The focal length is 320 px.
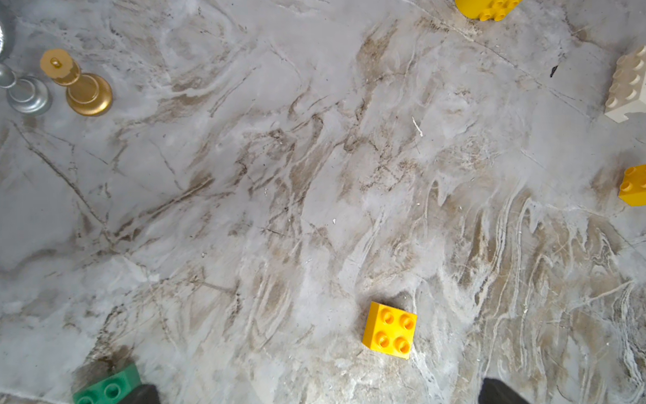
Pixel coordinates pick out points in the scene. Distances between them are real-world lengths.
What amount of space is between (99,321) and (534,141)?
39.3 centimetres

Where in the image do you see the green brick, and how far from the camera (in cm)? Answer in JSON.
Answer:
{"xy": [103, 392], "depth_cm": 19.6}

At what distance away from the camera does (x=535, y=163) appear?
1.023 ft

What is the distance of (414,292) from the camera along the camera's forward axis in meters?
0.269

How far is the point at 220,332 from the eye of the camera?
0.234 metres

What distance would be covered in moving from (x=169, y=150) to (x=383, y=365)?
0.228 m

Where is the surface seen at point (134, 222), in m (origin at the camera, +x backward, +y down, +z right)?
(-0.233, 0.014, -0.137)

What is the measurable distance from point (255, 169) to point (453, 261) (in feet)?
0.601

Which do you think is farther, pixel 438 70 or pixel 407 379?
pixel 438 70

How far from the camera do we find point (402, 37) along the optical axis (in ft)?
0.991

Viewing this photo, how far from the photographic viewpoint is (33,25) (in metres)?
0.239

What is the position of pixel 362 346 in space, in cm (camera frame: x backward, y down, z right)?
(-25.4, 10.8, 3.1)

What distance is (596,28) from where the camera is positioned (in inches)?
13.87

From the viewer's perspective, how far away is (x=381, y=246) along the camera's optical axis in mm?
269

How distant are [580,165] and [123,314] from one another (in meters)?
0.419

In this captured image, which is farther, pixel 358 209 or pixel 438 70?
pixel 438 70

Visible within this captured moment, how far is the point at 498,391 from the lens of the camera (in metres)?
0.084

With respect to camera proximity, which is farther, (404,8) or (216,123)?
(404,8)
